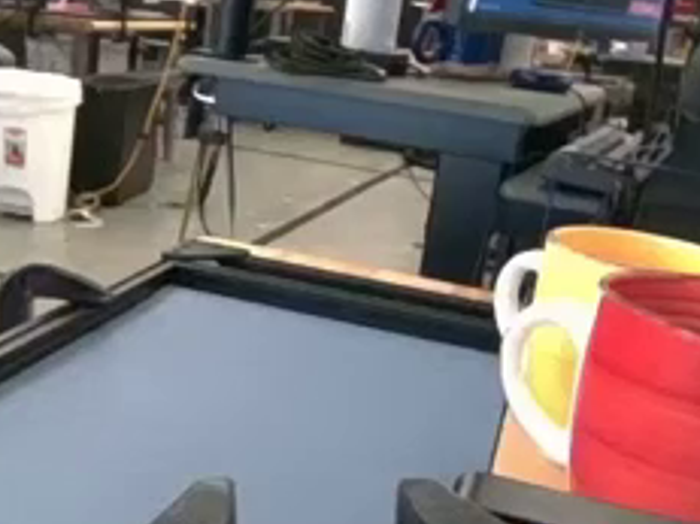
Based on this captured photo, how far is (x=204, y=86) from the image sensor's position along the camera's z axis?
1198 millimetres

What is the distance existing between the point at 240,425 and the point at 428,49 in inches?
36.76

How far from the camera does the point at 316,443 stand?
1.822ft

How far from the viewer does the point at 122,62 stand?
4460 millimetres

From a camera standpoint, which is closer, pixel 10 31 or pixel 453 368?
pixel 453 368

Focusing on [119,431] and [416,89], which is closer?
[119,431]

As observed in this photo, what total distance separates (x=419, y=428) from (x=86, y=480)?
0.700 feet

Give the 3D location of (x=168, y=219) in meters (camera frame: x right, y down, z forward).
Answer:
(-0.740, -0.169, 3.931)

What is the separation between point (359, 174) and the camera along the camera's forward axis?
459.7cm

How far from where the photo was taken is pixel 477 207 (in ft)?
3.758

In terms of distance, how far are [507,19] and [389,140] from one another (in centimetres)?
18.4

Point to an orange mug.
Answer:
(577, 283)

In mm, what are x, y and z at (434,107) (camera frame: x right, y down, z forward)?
(89, -168, 1121)

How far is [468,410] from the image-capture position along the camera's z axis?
638 millimetres

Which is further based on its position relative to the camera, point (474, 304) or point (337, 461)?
point (474, 304)

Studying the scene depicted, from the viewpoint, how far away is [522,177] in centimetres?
113.6

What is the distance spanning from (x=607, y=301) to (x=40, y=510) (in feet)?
0.880

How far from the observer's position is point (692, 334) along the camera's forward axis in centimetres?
35.8
